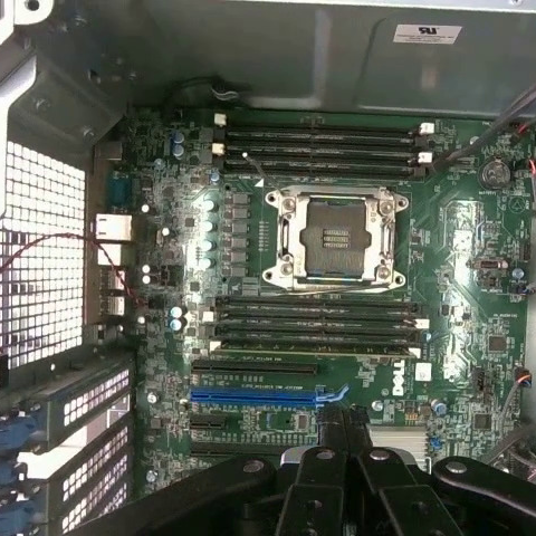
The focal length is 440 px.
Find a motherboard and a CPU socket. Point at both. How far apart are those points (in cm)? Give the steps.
Motherboard: pixel (313, 268), depth ≈ 31.7 cm
CPU socket: pixel (335, 229), depth ≈ 31.7 cm
Gap in the image plane ≈ 3.2 cm
Depth gap = 31.7 - 31.7 = 0.0 cm
Straight-line distance = sqrt(gap in the image plane^2 + depth gap^2) = sqrt(3.2^2 + 0.0^2) = 3.2 cm
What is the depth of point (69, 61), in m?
0.207
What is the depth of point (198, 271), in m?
0.318
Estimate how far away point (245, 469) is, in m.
0.095
